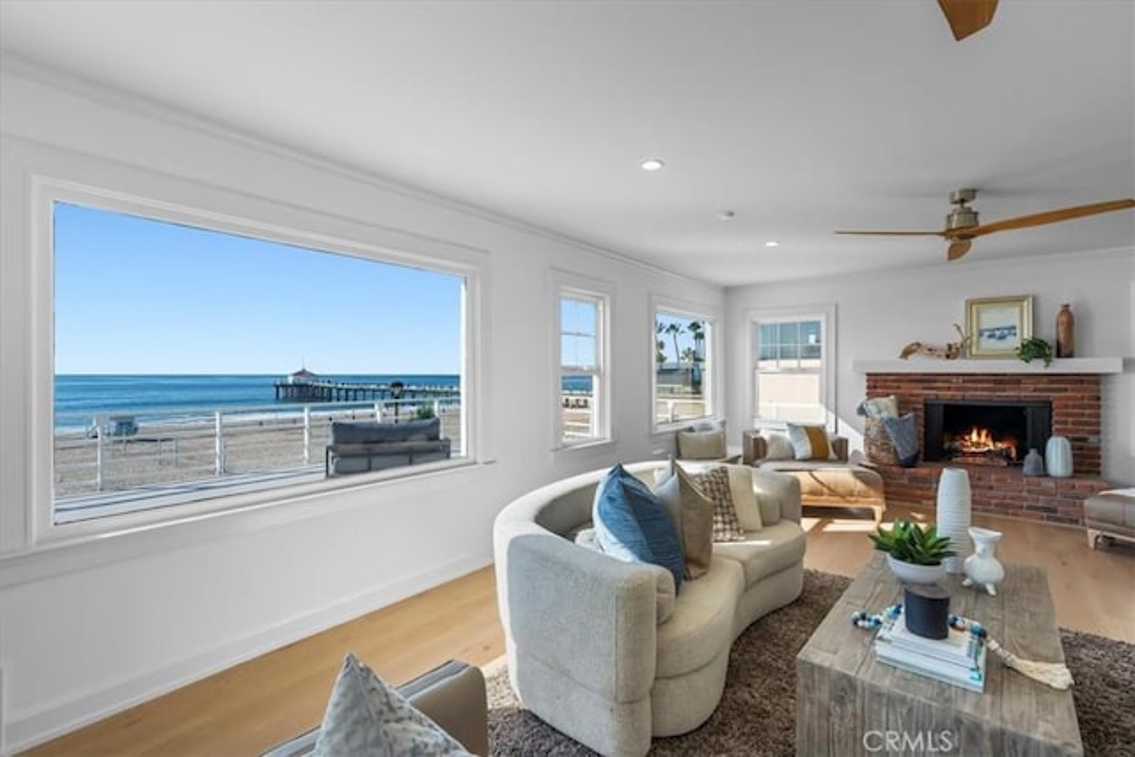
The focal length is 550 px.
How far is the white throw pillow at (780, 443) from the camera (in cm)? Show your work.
Endpoints: (762, 433), (793, 459)
True size ≈ 42.1 cm
Size in pixels = √((793 − 762)² + (459 − 433)²) = 40 px
Depth = focal length × true size / size in pixels = 550 × 42.1 / 40 = 578.9 cm
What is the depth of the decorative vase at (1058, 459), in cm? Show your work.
Endpoints: (1058, 435), (1058, 478)
True size ≈ 37.7 cm
Size in pixels = 478 − 435 = 43 px
Depth = focal length × true size / size in pixels = 550 × 37.7 / 43 = 482.2 cm
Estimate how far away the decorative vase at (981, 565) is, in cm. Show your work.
Endpoints: (998, 531), (989, 595)
True size ≈ 26.2 cm
Size in pixels = √((998 − 989)² + (595 − 531)²) = 65 px
Depth = focal length × true size / size in pixels = 550 × 26.2 / 65 = 221.7 cm
